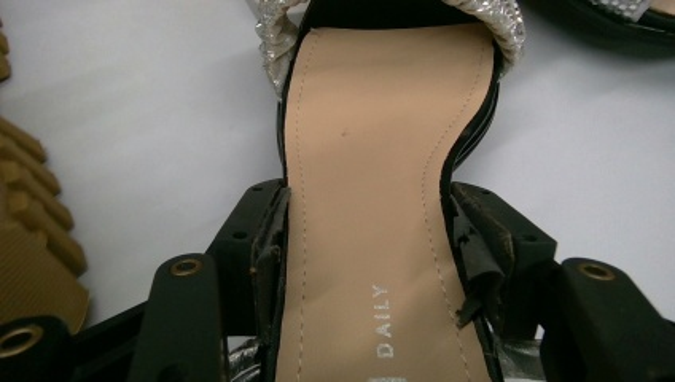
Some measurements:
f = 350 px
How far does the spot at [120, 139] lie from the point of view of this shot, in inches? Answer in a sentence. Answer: From where the picture was taken, the spot at [120, 139] is about 6 in away.
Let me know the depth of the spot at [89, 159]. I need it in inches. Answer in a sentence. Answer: The range from the camera to the spot at [89, 159] is 6 in.
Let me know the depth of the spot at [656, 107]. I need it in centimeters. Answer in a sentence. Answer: Along the camera's viewing axis, the spot at [656, 107] is 17 cm out.
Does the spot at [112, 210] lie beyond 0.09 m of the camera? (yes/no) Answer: Yes
